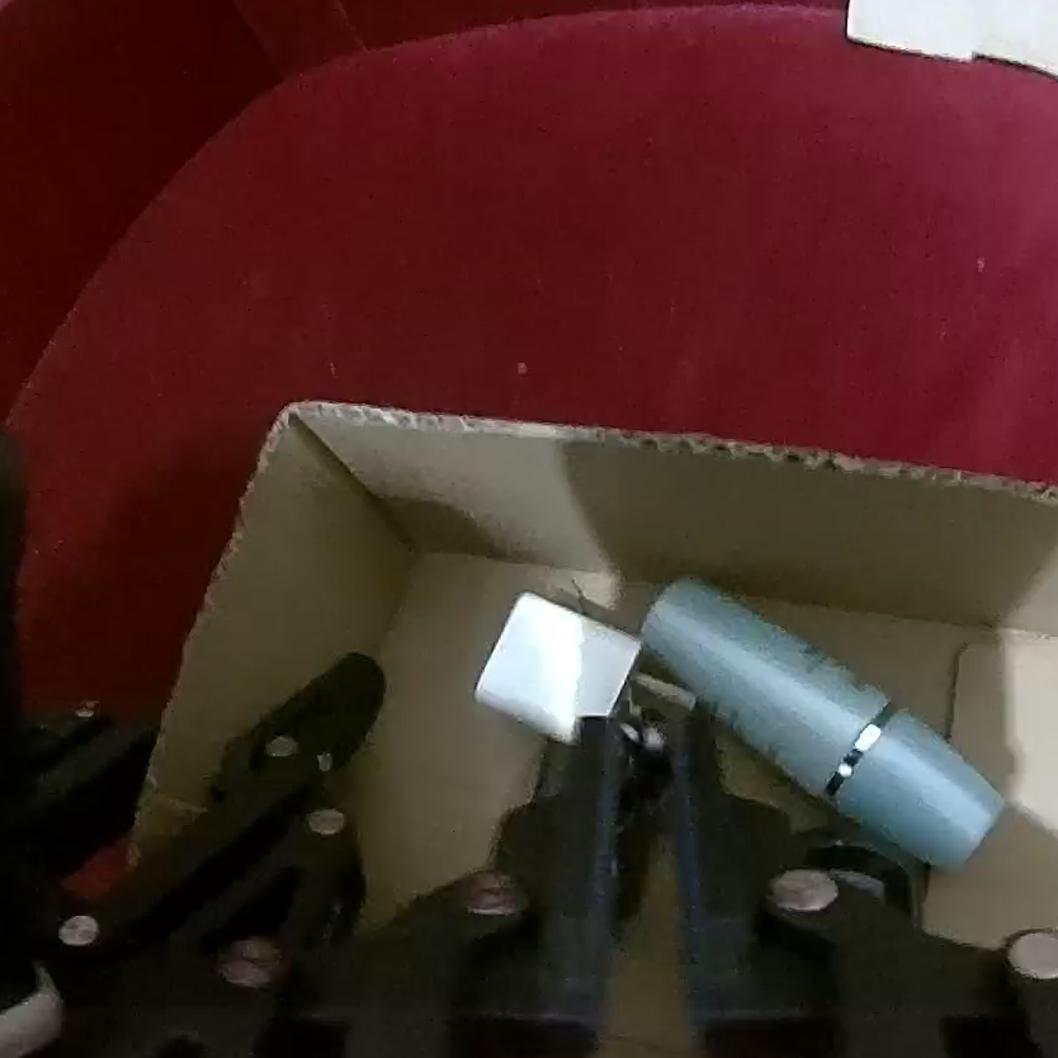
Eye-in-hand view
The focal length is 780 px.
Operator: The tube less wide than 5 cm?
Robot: yes
